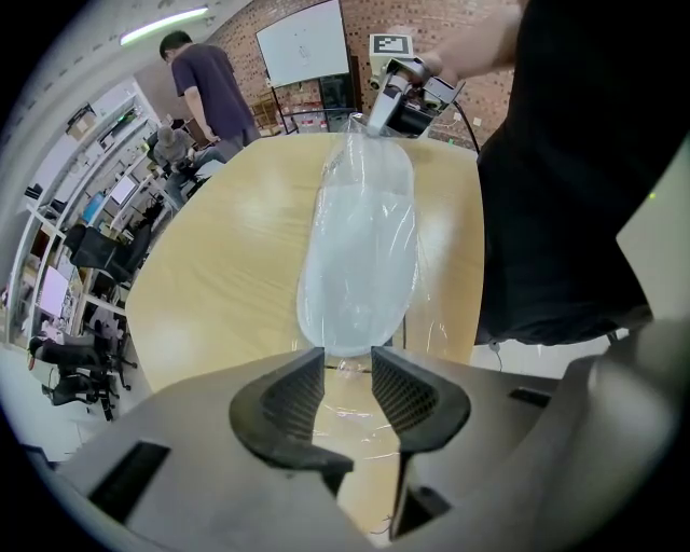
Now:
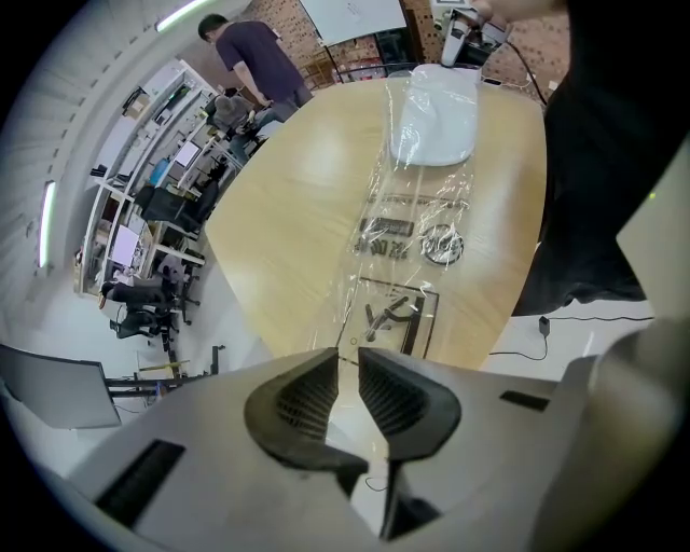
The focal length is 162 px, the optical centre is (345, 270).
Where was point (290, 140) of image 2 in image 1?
[204, 214]
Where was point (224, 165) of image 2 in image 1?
[161, 205]
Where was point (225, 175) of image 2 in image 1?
[160, 216]
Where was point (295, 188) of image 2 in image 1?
[201, 294]
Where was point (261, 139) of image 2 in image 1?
[200, 179]
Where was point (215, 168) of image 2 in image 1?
[151, 207]
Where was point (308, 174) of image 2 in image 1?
[214, 276]
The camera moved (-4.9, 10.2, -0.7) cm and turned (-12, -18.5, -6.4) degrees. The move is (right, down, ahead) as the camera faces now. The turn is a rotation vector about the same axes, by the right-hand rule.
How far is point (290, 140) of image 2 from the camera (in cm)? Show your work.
Match in image 1: (204, 214)
Lens distortion: too large to triangulate
Depth ≈ 30.5 cm
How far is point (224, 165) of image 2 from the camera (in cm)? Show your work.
Match in image 1: (161, 205)
Lens distortion: too large to triangulate
Depth ≈ 210.0 cm
